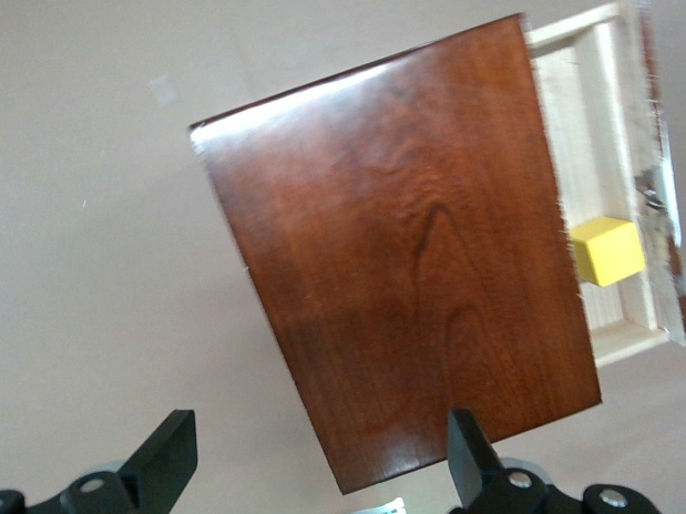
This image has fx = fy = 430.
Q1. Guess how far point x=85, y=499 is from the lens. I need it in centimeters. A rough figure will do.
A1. 10cm.

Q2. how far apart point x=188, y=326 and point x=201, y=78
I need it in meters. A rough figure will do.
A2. 0.30m.

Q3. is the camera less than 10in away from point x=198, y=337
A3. No.

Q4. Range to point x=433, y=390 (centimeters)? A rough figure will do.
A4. 37cm.

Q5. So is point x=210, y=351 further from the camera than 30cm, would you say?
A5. Yes.

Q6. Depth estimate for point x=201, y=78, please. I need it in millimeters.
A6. 495mm.

